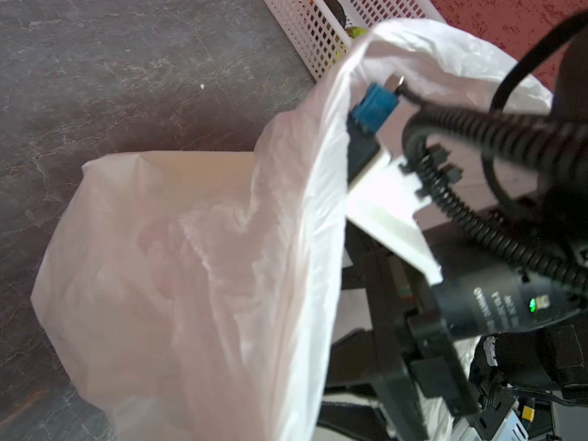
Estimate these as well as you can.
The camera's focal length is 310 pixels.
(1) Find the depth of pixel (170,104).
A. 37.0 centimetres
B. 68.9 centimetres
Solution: A
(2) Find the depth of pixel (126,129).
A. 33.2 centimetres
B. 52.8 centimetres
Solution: A
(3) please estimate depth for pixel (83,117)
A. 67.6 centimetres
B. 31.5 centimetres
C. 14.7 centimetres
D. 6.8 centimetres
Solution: B
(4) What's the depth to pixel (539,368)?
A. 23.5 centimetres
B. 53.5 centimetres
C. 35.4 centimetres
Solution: C
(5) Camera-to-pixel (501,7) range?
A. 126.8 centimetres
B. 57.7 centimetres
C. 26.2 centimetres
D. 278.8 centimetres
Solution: B
